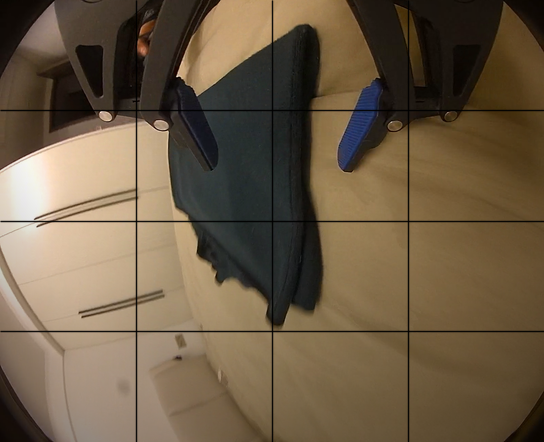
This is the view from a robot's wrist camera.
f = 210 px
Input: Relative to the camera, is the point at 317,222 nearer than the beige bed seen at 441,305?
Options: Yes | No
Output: No
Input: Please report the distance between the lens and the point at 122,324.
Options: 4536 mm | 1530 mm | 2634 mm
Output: 1530 mm
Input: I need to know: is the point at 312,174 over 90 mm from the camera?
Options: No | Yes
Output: Yes
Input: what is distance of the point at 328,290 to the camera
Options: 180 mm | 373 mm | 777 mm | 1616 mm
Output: 180 mm
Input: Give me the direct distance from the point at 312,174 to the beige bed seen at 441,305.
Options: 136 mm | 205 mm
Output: 136 mm
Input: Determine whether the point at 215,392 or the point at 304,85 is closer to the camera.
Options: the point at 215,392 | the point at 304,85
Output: the point at 304,85
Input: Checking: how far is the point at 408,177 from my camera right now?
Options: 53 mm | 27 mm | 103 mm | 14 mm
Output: 103 mm
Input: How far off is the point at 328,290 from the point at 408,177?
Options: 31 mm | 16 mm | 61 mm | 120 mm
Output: 120 mm
